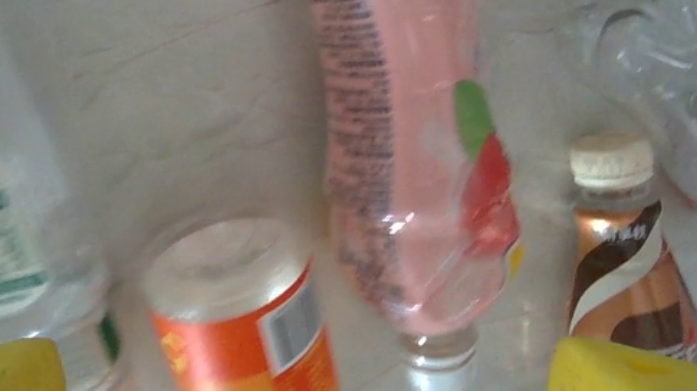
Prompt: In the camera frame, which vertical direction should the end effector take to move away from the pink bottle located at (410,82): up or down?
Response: down

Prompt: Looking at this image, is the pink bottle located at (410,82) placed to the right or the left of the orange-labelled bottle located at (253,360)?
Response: right

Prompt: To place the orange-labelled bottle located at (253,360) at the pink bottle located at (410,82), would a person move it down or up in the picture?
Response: up

